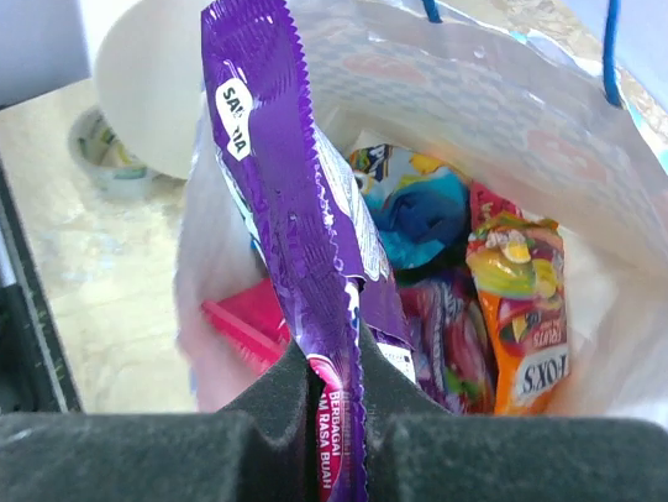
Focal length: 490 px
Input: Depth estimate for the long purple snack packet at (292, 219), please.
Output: Approx. 4.1 inches
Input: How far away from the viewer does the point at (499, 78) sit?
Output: Approx. 9.0 inches
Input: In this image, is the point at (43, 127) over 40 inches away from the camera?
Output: No
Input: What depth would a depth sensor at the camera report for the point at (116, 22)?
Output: Approx. 12.1 inches
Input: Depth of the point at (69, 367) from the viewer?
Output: Approx. 17.4 inches
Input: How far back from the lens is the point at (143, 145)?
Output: Approx. 16.2 inches
